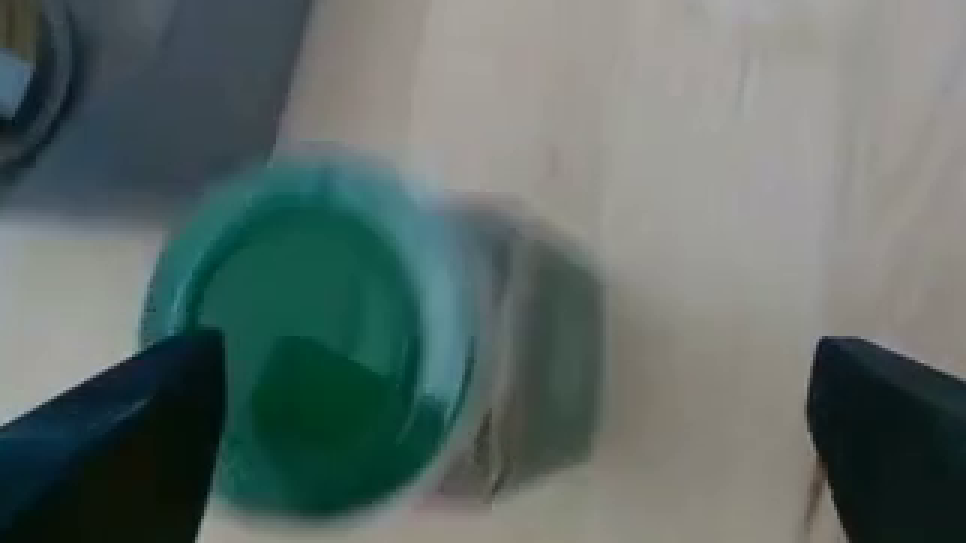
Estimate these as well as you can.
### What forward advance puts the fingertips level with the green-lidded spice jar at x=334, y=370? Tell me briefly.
About 0.006 m along the axis.

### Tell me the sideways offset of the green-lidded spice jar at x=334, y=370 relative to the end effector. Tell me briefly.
Probably 0.018 m left.

